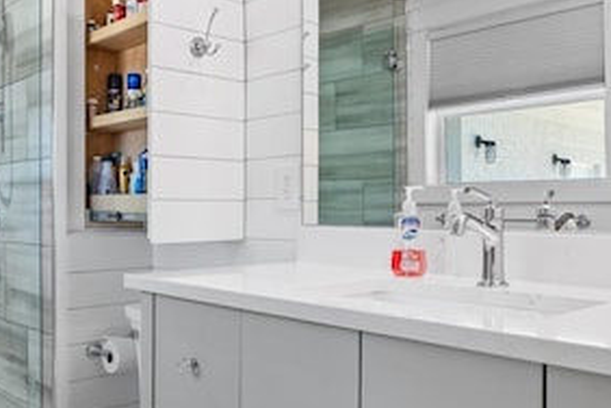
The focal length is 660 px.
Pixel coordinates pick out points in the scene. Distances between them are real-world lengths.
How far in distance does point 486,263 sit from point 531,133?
0.31 m

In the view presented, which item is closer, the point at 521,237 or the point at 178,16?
the point at 521,237

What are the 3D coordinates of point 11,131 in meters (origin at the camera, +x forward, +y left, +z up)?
(2.20, 1.04, 0.26)

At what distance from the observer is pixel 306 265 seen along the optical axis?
6.01 ft

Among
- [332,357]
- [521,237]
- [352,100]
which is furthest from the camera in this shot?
[352,100]

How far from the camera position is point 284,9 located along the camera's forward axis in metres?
1.98

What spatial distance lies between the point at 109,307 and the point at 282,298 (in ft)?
4.25

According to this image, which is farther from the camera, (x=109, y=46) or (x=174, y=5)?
(x=109, y=46)

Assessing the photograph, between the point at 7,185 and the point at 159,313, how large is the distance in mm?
1118

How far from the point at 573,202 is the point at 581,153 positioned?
0.10 m

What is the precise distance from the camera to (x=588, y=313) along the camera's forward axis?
3.68 feet

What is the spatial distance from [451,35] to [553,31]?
9.3 inches

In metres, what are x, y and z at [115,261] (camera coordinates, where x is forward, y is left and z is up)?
(2.28, 0.68, -0.21)

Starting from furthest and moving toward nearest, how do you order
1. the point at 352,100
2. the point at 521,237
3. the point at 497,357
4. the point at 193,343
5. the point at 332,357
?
the point at 352,100, the point at 521,237, the point at 193,343, the point at 332,357, the point at 497,357

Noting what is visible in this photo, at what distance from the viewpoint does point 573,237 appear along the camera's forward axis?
1493 mm

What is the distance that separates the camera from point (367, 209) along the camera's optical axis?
1.82 meters

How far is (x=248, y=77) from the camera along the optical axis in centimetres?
208

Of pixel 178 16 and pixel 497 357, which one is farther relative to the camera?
pixel 178 16

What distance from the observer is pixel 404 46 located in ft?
5.83

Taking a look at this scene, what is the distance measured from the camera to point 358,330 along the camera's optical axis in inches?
41.4

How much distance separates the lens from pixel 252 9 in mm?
2065

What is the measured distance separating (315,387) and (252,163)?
3.53 feet

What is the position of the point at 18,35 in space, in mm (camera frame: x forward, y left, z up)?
(2177, 1005, 591)
